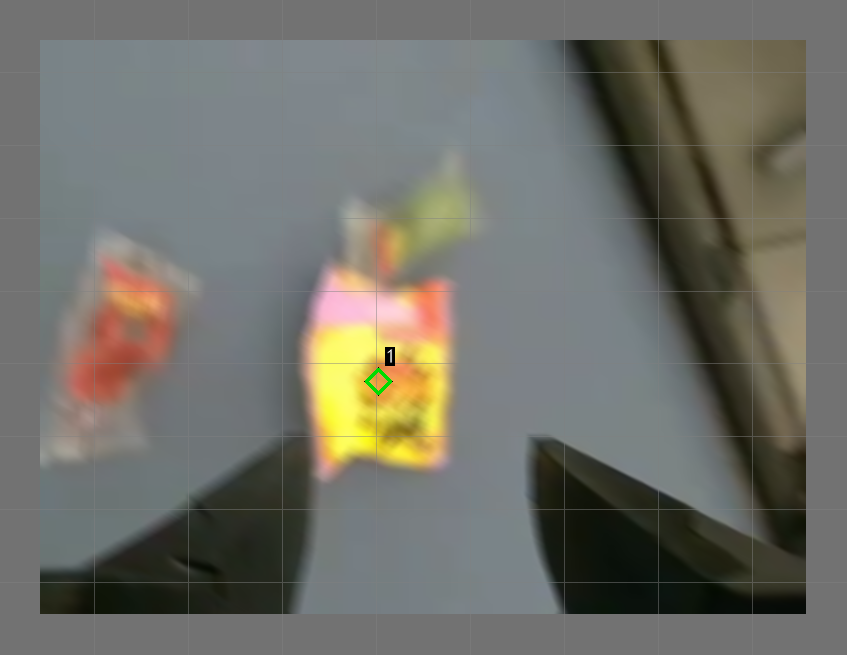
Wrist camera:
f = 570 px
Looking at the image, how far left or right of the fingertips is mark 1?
0.4 in left
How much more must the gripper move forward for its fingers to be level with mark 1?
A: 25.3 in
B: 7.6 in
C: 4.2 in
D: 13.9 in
C
